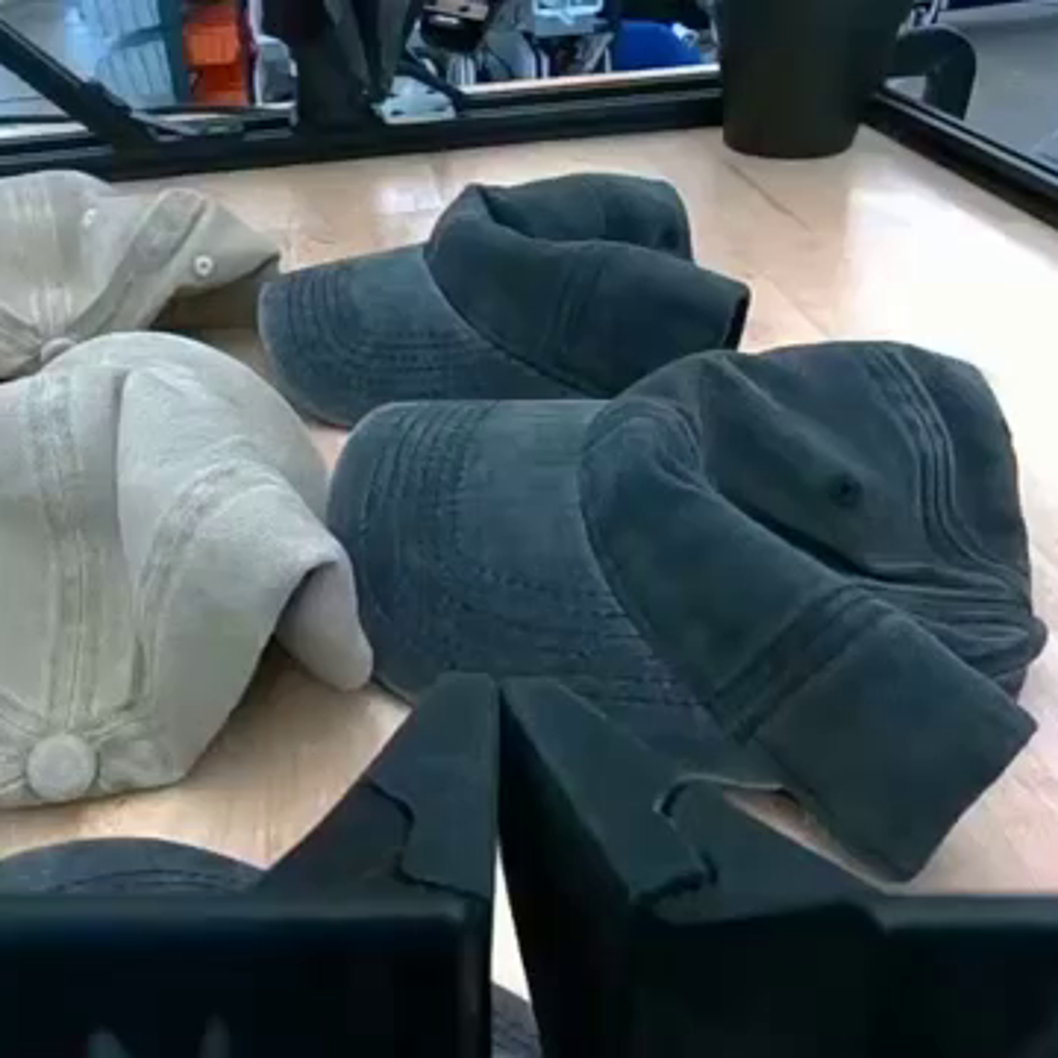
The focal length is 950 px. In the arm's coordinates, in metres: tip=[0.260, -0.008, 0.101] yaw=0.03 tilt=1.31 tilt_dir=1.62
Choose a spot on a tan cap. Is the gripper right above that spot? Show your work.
Tan cap: at (30, 263)
Going straight down, the gripper lands: below the picture
Gap right in the picture ≈ -0.170 m
Gap up in the picture ≈ 0.321 m
Picture right, in the arm's axes = (cos(yaw), sin(yaw)) = (cos(0.03), sin(0.03)) = (1.000, 0.030)
Picture up, in the arm's axes = (-sin(yaw), cos(yaw)) = (-0.030, 1.000)
Move = gap right × picture right + gap up × picture up = -0.170 × (1.000, 0.030) + 0.321 × (-0.030, 1.000) = (-0.180, 0.316) m
Goal = tip + move = (0.260, -0.008) + (-0.180, 0.316) = (0.080, 0.308) m
Distance to move = √((-0.180)² + 0.316²) = 0.364 m
Lined up (within 0.02 m)? 0.364 ≥ 0.02, so no
